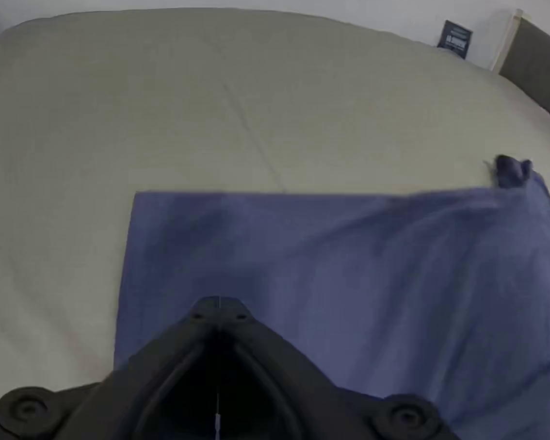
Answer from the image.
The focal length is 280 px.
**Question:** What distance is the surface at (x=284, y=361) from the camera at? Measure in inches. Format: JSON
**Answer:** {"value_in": 2.9}

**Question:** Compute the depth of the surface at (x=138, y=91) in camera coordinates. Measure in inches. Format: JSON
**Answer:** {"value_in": 11.8}

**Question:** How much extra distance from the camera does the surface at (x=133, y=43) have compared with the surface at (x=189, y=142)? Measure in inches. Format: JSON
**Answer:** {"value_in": 5.6}

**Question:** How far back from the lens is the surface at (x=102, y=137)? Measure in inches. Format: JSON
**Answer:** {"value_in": 9.5}

